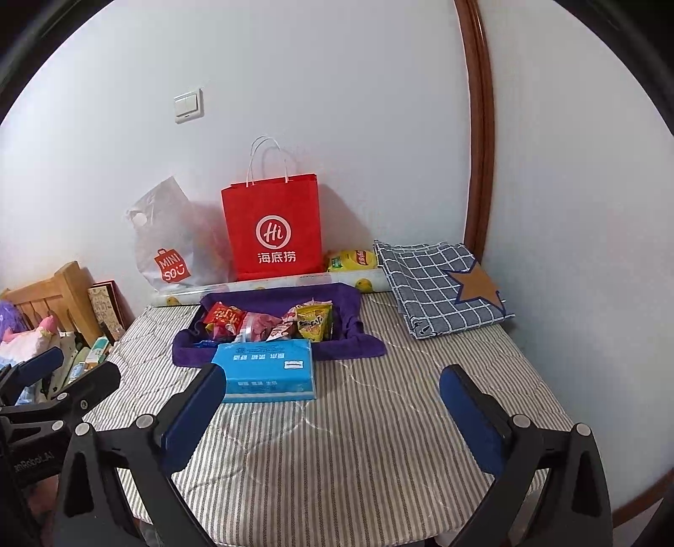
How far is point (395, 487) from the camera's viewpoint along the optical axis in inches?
9.40

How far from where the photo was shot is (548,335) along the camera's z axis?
0.426m

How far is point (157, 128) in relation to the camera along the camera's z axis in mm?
497

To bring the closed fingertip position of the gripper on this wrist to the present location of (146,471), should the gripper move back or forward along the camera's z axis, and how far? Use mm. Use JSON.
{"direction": "back", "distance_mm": 86}

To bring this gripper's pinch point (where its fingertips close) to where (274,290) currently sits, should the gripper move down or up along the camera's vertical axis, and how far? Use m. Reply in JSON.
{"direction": "up", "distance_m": 0.040}

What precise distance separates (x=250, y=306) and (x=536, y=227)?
702 millimetres

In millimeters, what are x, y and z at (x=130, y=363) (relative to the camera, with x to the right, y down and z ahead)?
(-433, 152, 415)

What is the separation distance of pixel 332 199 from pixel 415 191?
0.773ft

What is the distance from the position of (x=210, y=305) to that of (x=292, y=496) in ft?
1.512

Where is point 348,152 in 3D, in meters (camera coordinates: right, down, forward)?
(0.040, -0.363, 0.604)

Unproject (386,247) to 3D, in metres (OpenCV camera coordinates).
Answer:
(0.135, -0.112, 0.634)

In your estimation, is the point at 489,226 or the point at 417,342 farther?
the point at 489,226

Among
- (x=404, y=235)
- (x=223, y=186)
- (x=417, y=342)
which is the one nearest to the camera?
(x=417, y=342)

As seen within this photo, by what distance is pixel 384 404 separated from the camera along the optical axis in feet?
1.157

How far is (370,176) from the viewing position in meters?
0.642

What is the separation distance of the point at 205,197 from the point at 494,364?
0.801 m

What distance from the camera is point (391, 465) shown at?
0.870 ft

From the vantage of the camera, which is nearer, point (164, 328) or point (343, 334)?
point (343, 334)

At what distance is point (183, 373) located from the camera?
409 millimetres

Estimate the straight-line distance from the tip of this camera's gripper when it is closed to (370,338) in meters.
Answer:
0.329

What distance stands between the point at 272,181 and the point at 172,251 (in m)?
0.302

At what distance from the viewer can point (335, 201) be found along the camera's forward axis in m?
0.675

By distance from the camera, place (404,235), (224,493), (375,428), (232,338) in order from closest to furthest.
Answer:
1. (224,493)
2. (375,428)
3. (232,338)
4. (404,235)

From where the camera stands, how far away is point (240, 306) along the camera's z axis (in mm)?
590

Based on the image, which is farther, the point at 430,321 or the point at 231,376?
the point at 430,321

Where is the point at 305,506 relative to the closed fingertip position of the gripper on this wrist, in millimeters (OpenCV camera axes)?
(-32, 209, 91)

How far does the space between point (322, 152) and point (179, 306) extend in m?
0.552
